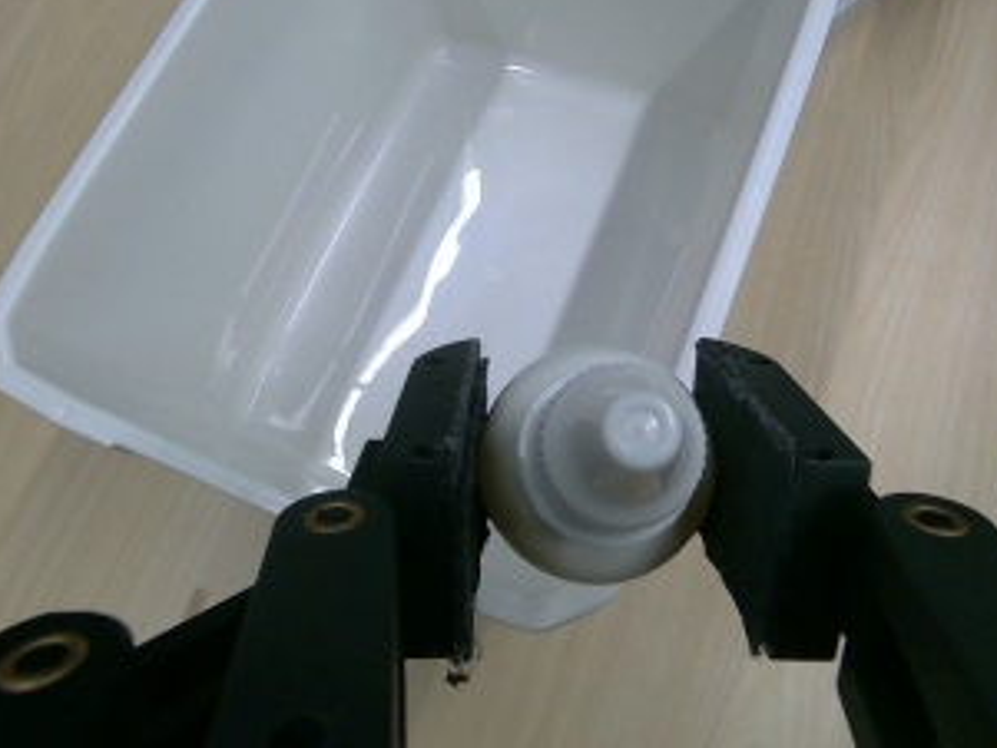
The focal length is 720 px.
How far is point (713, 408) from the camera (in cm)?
9.7
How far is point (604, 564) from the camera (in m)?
0.088
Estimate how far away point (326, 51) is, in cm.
29.2
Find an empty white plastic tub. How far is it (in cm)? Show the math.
Location: (74, 243)
Edge pixels: (31, 231), (753, 231)
Size in the image = 753 − 31 = 722 px
Actual size ≈ 19.7 cm
Depth = focal length × actual size / size in the image = 720 × 19.7 / 722 = 19.6 cm
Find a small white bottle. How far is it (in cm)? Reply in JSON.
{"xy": [594, 465], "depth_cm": 8.1}
